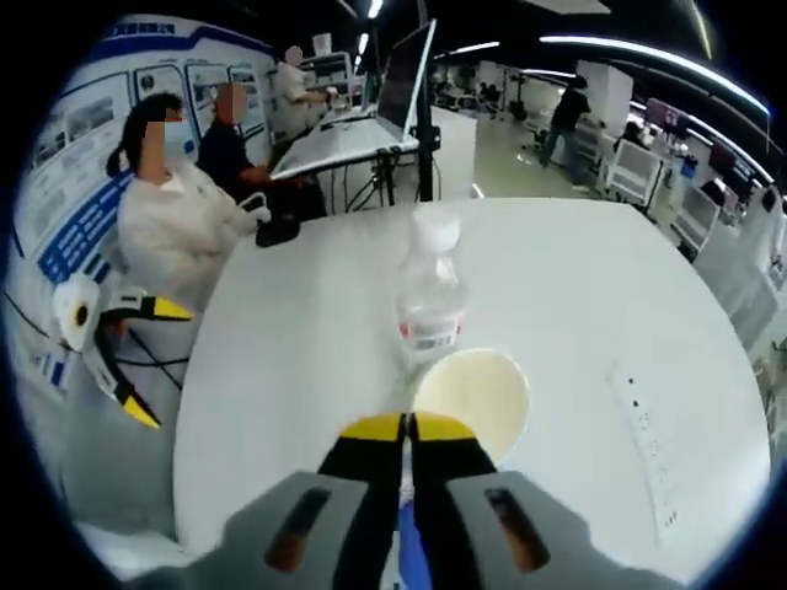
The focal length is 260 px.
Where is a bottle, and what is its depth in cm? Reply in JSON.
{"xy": [433, 291], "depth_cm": 17.7}
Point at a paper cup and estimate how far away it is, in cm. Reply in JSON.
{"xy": [480, 387], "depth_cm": 12.8}
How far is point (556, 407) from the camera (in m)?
0.231
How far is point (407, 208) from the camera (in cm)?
52.1
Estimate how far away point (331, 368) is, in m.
0.282
